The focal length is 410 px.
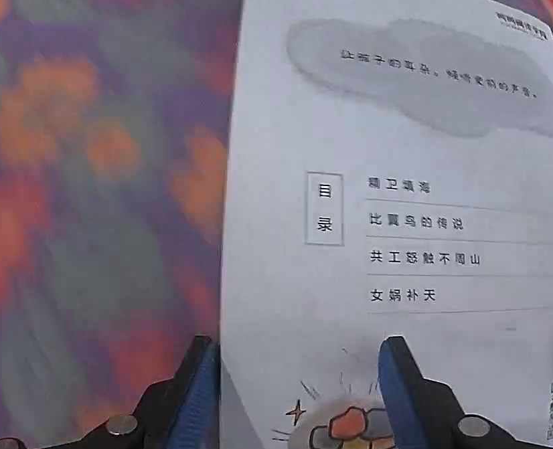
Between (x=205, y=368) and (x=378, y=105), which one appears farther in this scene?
(x=378, y=105)

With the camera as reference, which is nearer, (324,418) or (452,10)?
(324,418)

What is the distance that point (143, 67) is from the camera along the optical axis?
0.506ft

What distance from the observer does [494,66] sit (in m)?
0.180

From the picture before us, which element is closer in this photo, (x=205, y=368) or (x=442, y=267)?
(x=205, y=368)

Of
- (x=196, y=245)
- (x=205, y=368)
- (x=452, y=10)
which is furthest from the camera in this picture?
(x=452, y=10)

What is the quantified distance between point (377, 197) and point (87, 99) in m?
0.119

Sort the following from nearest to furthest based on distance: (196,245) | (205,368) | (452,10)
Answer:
(205,368)
(196,245)
(452,10)

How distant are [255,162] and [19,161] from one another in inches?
3.64

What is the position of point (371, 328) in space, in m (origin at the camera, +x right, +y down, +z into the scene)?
(0.033, 0.036, 0.140)

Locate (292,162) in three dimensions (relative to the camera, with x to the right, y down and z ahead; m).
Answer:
(0.006, -0.023, 0.151)

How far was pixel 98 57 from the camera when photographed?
0.152m

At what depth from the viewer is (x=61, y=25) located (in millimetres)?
153

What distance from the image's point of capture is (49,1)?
0.156 meters

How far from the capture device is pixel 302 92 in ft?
0.521

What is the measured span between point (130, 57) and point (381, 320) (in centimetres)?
14.2

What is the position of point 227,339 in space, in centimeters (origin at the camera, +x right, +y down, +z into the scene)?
(-1.6, 3.8, 13.3)

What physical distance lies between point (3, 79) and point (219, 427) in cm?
16.5

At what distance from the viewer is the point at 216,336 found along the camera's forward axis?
13.5cm

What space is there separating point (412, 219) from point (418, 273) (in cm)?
2.1

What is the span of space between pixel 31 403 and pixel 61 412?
0.012 meters

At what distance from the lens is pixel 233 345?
133mm

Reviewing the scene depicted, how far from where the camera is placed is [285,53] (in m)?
0.162
